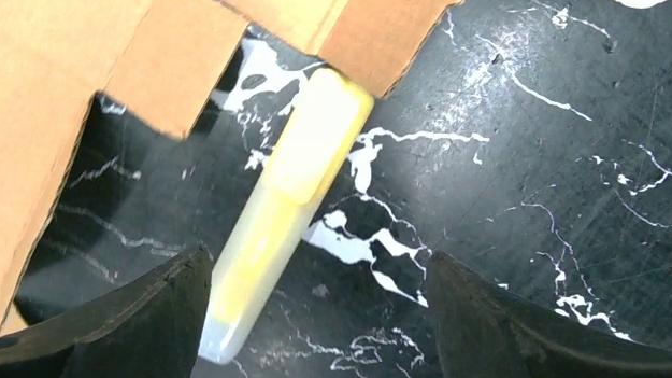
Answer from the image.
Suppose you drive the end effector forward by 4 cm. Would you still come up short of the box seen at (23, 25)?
yes

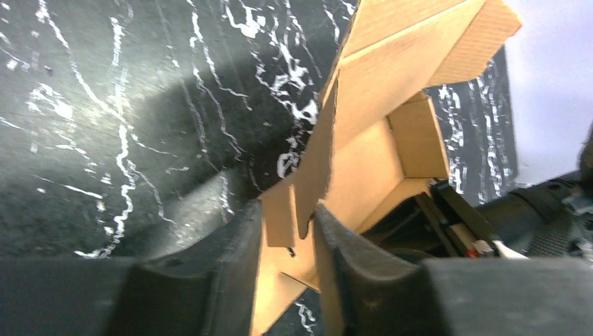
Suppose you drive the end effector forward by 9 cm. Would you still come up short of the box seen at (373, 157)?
yes

